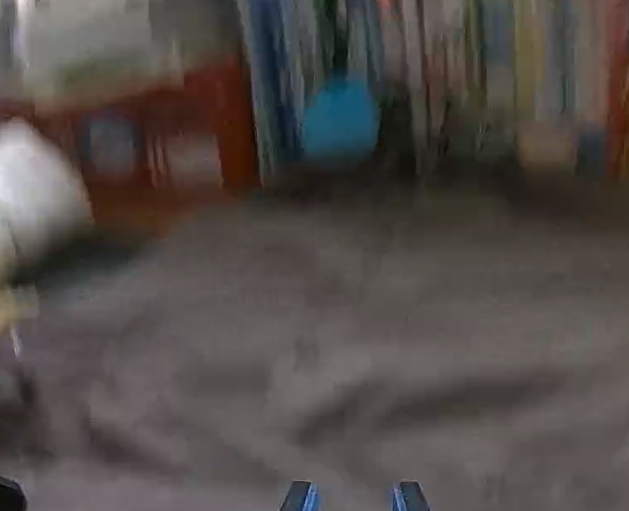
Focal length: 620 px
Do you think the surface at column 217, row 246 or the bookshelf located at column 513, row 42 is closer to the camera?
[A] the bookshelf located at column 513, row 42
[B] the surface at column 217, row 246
B
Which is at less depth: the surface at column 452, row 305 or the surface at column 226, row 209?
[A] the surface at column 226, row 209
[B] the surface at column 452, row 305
B
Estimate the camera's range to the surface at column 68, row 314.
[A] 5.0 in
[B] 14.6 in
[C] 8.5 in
B
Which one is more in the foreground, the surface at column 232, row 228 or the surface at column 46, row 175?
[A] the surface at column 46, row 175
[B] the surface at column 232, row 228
B
